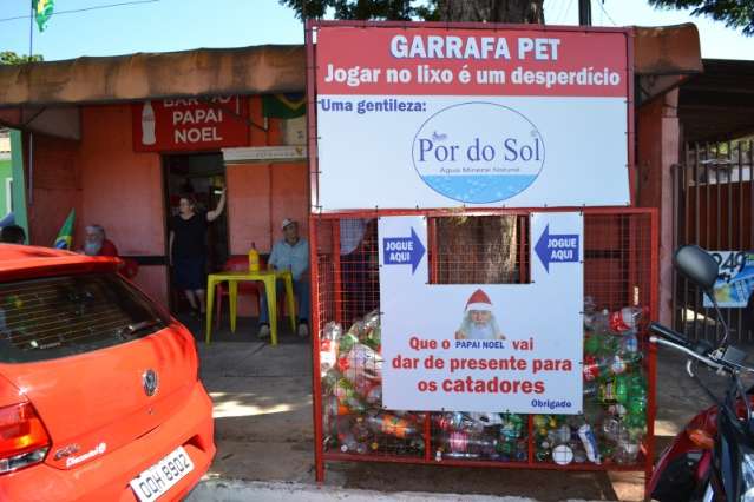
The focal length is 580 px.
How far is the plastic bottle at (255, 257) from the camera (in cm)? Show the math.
Edge pixels: (253, 242), (254, 271)
True size ≈ 36.0 cm
Size in the image = sqrt((254 - 253)^2 + (271 - 242)^2) = 29 px
Depth = focal length * true size / size in the image = 580 * 36.0 / 29 = 720.0 cm
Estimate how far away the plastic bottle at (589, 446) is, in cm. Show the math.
Edge pixels: (582, 424), (597, 463)
True size ≈ 24.2 cm
Size in the image = sqrt((597 - 582)^2 + (463 - 424)^2) = 42 px
Depth = focal length * true size / size in the image = 580 * 24.2 / 42 = 334.2 cm
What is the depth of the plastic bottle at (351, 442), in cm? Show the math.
Edge pixels: (340, 447), (367, 447)
True size ≈ 16.7 cm
Size in the image = 367 - 340 = 27 px
Depth = focal length * true size / size in the image = 580 * 16.7 / 27 = 358.7 cm
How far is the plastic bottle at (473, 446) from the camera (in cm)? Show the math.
Edge pixels: (446, 444), (496, 446)
True size ≈ 29.2 cm
Size in the image = sqrt((496 - 446)^2 + (446 - 444)^2) = 50 px
Depth = focal length * true size / size in the image = 580 * 29.2 / 50 = 338.7 cm
